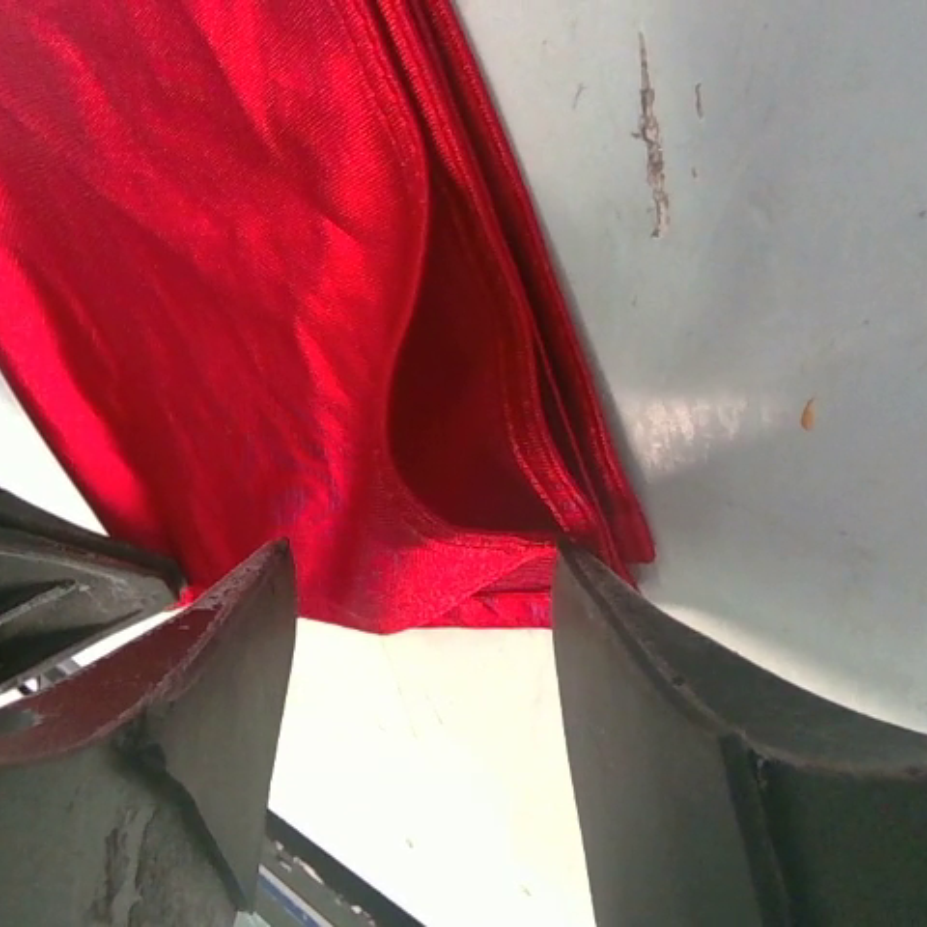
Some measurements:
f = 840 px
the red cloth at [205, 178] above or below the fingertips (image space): above
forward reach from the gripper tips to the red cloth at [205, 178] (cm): 7.8
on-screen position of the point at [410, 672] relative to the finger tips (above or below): below
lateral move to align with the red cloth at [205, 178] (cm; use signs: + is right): -4.6
